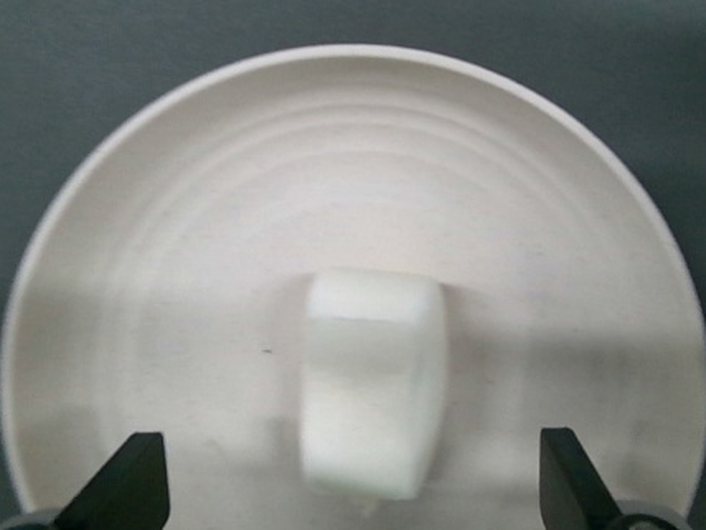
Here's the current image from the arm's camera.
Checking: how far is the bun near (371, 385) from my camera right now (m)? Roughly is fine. 0.20 m.
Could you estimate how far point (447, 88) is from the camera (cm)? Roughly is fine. 17 cm.
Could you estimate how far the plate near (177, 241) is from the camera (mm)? 197 mm.
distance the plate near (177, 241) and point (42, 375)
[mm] 54 mm.
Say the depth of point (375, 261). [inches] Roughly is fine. 8 in.
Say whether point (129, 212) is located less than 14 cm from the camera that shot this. No.
